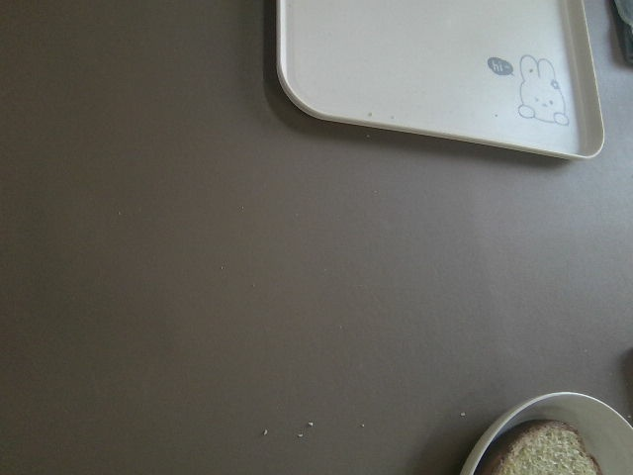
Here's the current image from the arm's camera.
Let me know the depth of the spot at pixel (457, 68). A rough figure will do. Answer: I'd estimate 379 mm.
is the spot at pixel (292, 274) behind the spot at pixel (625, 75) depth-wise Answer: nope
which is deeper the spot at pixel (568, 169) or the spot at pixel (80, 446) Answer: The spot at pixel (568, 169), it's more distant.
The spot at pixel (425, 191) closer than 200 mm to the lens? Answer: nope
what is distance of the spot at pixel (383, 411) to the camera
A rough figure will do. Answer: Estimated at 295 mm.
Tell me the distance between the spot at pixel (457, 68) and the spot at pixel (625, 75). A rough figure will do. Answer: Around 221 mm, point to point.
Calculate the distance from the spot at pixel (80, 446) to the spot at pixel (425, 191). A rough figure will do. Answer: About 268 mm, straight-line.
